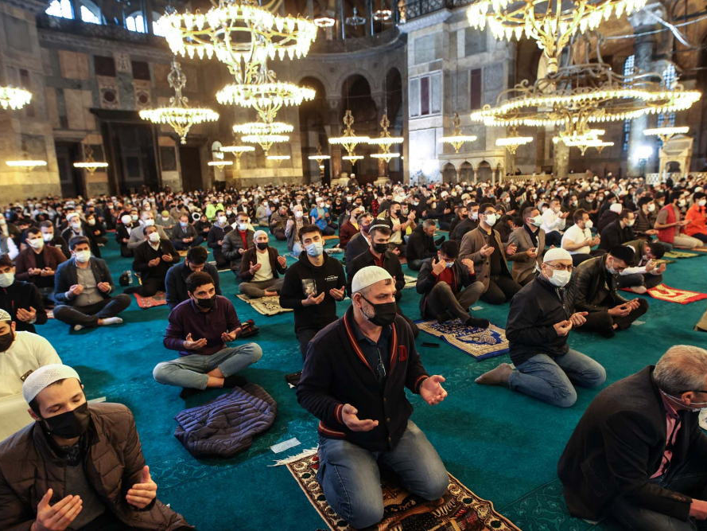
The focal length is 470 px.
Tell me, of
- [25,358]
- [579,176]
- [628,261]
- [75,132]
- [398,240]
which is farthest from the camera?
[579,176]

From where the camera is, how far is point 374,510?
232 cm

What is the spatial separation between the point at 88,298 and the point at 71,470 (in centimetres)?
454

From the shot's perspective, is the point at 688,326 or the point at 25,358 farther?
the point at 688,326

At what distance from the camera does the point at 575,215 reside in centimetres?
698

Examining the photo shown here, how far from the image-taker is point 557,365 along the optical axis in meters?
3.78

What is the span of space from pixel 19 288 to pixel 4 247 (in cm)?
388

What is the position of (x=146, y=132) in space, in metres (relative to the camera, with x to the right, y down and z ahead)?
(-10.91, -7.01, 24.94)

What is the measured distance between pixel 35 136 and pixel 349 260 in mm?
19775

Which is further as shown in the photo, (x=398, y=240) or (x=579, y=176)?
(x=579, y=176)

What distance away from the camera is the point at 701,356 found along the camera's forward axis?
2.01 metres

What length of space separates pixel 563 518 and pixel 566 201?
10857 millimetres

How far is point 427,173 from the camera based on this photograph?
77.4ft

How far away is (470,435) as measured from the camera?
3302 mm

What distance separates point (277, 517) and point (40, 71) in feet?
76.6

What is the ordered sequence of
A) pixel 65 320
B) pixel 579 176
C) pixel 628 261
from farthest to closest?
pixel 579 176, pixel 65 320, pixel 628 261

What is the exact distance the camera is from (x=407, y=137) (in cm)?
2483

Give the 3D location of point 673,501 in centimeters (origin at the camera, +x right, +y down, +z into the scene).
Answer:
(140, 103, 204)

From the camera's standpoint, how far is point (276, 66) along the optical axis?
27.7 metres

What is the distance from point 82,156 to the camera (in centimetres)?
2220

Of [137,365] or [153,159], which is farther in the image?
[153,159]

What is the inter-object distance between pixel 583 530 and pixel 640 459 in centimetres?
63

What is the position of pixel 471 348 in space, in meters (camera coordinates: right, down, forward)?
(1.20, 0.83, 4.75)
